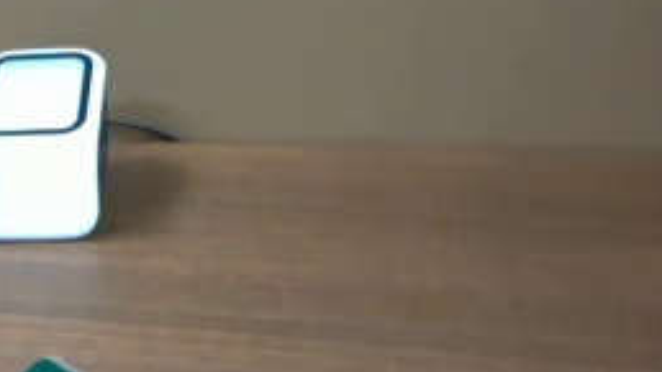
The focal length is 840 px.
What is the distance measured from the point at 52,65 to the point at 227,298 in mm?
210

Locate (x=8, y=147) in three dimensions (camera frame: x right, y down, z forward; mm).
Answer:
(-193, -23, 477)

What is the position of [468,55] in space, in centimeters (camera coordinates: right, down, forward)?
(9.1, -9.2, 61.5)

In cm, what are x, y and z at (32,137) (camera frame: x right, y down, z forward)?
(-18.2, -3.0, 48.5)

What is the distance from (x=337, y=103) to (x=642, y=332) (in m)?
0.26

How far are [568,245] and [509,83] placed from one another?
148 millimetres

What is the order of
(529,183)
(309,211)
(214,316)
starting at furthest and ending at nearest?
(529,183) > (309,211) > (214,316)

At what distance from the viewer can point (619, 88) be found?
0.63 m

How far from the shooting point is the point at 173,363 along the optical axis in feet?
1.32

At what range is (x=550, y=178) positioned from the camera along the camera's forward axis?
603 millimetres

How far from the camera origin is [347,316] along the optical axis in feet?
1.46

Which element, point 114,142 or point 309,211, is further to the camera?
point 114,142

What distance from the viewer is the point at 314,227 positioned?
52.7 cm

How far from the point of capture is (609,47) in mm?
616

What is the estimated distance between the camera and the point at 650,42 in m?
0.61

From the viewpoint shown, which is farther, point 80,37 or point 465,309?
point 80,37

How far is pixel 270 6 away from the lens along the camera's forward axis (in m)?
0.59

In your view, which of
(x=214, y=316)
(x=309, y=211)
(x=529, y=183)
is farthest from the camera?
(x=529, y=183)

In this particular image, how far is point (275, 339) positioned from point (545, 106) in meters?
0.30

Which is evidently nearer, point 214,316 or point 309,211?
point 214,316

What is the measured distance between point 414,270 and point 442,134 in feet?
0.58

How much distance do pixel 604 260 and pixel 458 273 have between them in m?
0.08

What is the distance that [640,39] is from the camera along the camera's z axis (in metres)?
0.61
